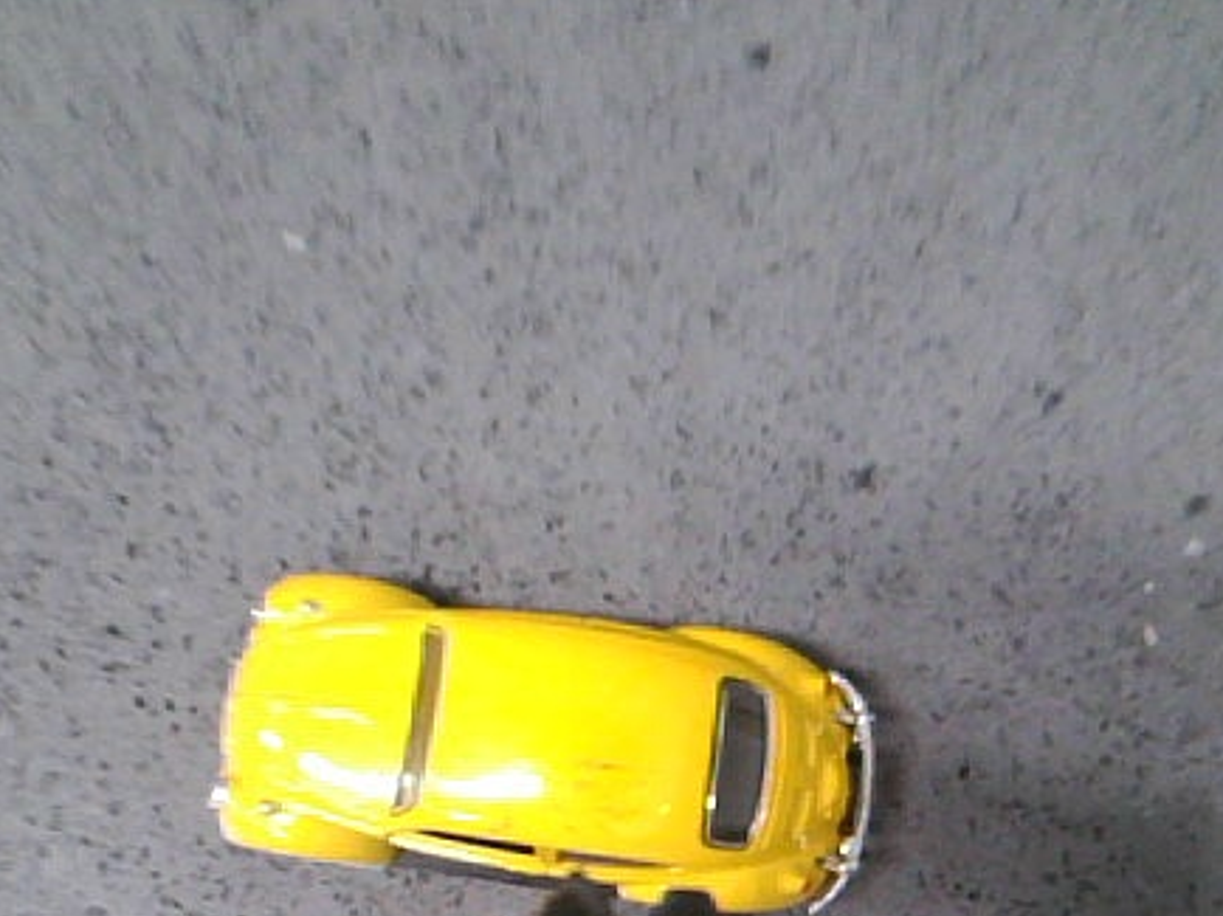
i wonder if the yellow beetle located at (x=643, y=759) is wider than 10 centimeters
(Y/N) N.
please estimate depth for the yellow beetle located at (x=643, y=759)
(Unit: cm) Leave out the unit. 21.2
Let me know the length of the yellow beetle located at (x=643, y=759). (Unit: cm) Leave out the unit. 10.9
